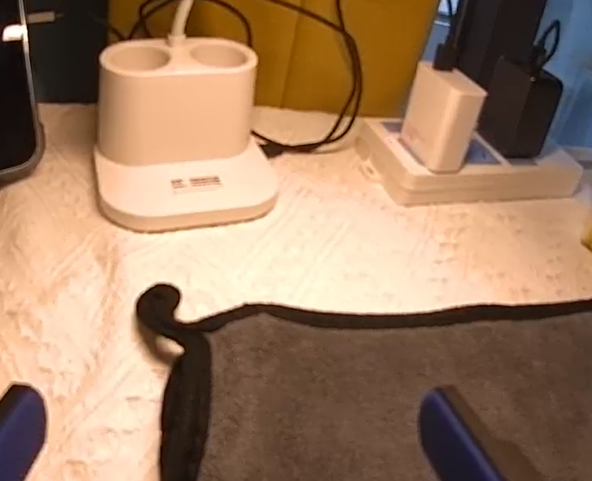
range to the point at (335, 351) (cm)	19
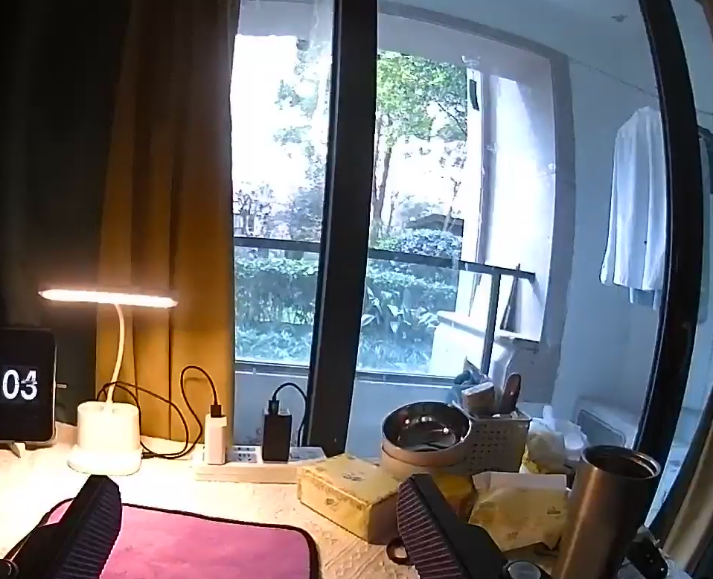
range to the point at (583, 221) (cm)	224
